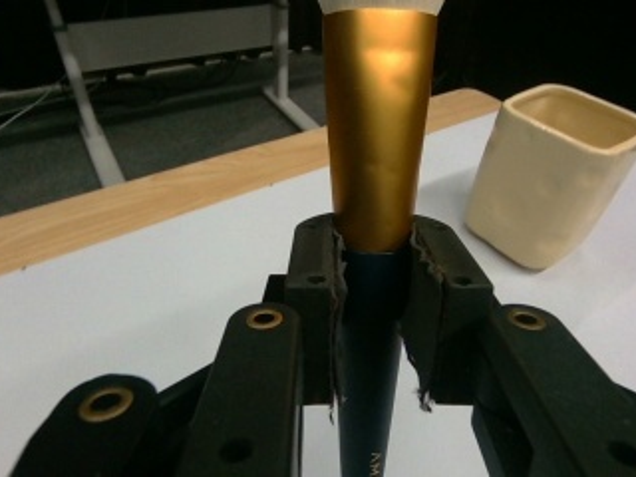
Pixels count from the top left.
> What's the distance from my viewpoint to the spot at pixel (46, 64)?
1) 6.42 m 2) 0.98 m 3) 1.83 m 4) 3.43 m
3) 1.83 m
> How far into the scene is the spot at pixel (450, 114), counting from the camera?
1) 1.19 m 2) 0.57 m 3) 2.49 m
2) 0.57 m
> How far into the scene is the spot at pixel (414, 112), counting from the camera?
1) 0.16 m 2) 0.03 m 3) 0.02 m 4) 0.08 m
4) 0.08 m
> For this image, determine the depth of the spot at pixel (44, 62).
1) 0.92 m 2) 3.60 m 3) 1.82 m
3) 1.82 m
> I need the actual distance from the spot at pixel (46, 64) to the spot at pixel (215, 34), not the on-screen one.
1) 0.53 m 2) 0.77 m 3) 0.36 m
2) 0.77 m
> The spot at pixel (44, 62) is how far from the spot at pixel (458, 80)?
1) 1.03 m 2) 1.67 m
2) 1.67 m
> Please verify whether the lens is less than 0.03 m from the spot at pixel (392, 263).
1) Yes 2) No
2) No
